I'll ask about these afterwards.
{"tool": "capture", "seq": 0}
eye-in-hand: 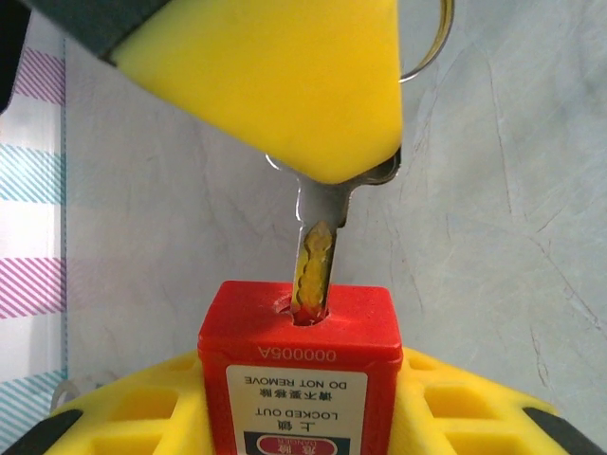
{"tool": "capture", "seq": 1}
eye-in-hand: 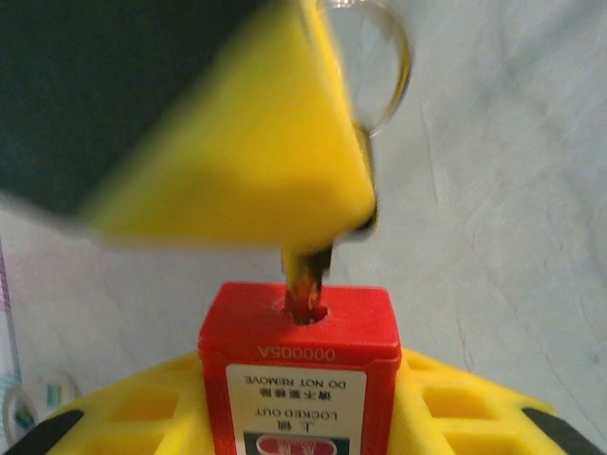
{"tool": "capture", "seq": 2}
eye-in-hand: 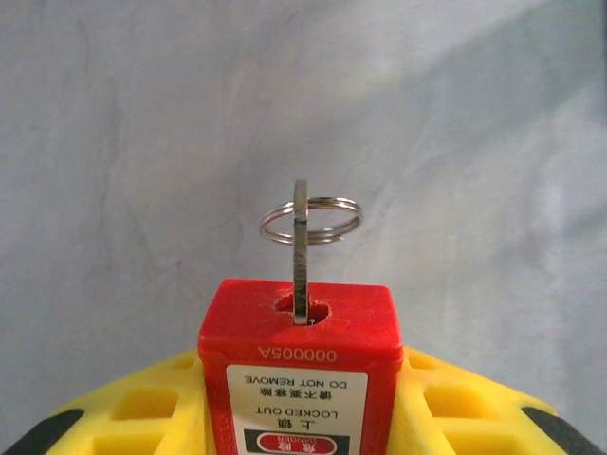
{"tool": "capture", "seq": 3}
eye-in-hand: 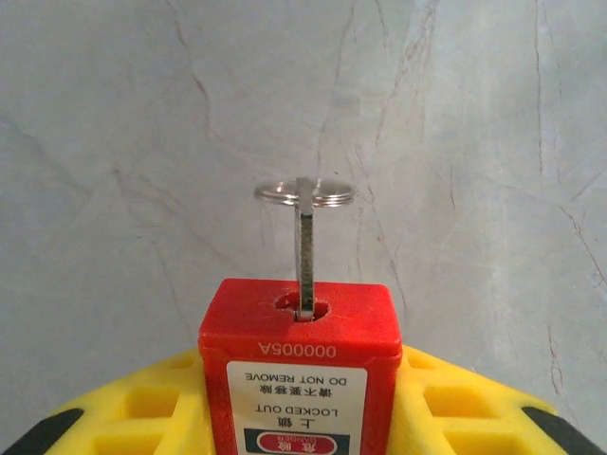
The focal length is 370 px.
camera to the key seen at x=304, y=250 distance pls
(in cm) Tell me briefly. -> The key seen at x=304, y=250 sits 7.6 cm from the camera.
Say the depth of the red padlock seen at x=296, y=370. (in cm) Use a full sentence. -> The photo places the red padlock seen at x=296, y=370 at a depth of 6.8 cm.
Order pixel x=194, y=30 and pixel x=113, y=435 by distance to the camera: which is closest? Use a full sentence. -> Of pixel x=194, y=30 and pixel x=113, y=435, nearest the camera position is pixel x=113, y=435.
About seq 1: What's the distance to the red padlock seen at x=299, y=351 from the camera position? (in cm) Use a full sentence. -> The red padlock seen at x=299, y=351 is at a depth of 6.6 cm.
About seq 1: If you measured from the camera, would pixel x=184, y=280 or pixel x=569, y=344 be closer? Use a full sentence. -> Of pixel x=184, y=280 and pixel x=569, y=344, the shallower in depth is pixel x=569, y=344.
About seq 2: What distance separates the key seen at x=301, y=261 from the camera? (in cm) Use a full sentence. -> The camera sees the key seen at x=301, y=261 at a depth of 7.6 cm.
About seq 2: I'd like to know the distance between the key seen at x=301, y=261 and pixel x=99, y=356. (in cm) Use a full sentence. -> The Euclidean distance from the key seen at x=301, y=261 to pixel x=99, y=356 measures 26.1 cm.
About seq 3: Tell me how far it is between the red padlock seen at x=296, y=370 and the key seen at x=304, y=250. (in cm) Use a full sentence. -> The red padlock seen at x=296, y=370 and the key seen at x=304, y=250 are 2.3 cm apart.
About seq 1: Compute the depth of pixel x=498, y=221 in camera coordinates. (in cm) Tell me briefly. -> Measured from the camera, pixel x=498, y=221 is 20.0 cm away.
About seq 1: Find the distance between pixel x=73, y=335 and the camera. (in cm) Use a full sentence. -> From where the picture was taken, pixel x=73, y=335 is about 44.8 cm away.
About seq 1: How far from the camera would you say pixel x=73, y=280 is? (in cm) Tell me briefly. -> The z-distance from the camera to pixel x=73, y=280 is 43.9 cm.
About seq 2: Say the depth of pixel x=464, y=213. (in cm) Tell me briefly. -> Pixel x=464, y=213 sits 23.7 cm from the camera.
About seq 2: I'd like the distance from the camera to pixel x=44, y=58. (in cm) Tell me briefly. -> The photo places pixel x=44, y=58 at a depth of 37.7 cm.
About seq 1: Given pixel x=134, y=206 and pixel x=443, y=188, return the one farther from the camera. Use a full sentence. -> Of pixel x=134, y=206 and pixel x=443, y=188, the camera is farther from pixel x=443, y=188.
